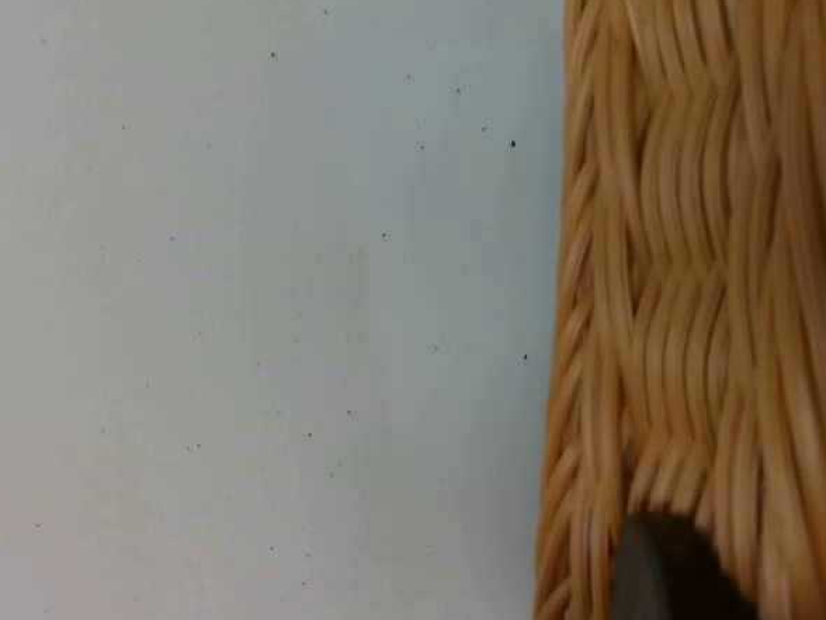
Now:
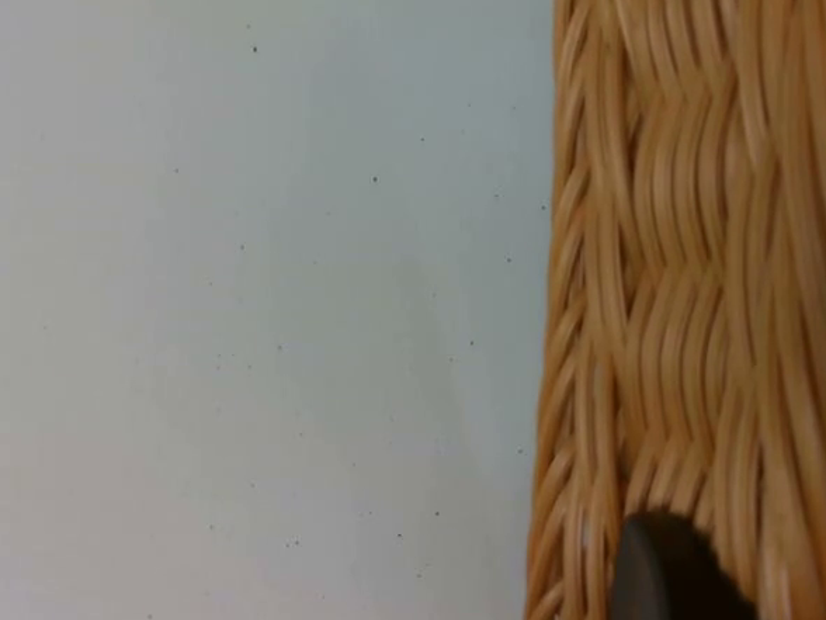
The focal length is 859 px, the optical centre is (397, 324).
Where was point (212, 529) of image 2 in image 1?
[98, 427]
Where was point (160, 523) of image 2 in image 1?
[38, 423]
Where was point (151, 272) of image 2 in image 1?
[10, 148]
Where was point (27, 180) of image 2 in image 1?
out of view
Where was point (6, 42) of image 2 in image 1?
out of view
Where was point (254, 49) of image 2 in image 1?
out of view
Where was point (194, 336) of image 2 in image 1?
[66, 221]
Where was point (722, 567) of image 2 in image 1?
on the gripper
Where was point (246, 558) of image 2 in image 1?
[137, 457]
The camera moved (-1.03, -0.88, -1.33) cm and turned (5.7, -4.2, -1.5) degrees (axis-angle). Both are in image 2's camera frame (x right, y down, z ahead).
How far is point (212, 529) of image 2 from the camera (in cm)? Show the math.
Same point in image 1: (98, 427)
Lens distortion: small
Corrected for the turn = (98, 427) rotated by (-5.7, 4.2, 1.5) degrees = (159, 505)
Disparity in x = 159 − 212 = -53 px
Pixels from centre = 159 − 397 = -238 px
Depth = (focal length × move right − pixels from centre × move ahead) ÷ disparity = (859 × (-1.03) − (-238) × (-1.33)) ÷ (-53) = (-884.77 − 316.54) ÷ (-53) = -1201.31 ÷ (-53) = 22.7 cm
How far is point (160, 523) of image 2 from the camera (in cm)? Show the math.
Same point in image 1: (38, 423)
Lens distortion: small
Corrected for the turn = (38, 423) rotated by (-5.7, 4.2, 1.5) degrees = (101, 498)
Disparity in x = 101 − 160 = -59 px
Pixels from centre = 101 − 397 = -296 px
Depth = (focal length × move right − pixels from centre × move ahead) ÷ disparity = (859 × (-1.03) − (-296) × (-1.33)) ÷ (-59) = (-884.77 − 393.68) ÷ (-59) = -1278.45 ÷ (-59) = 21.7 cm
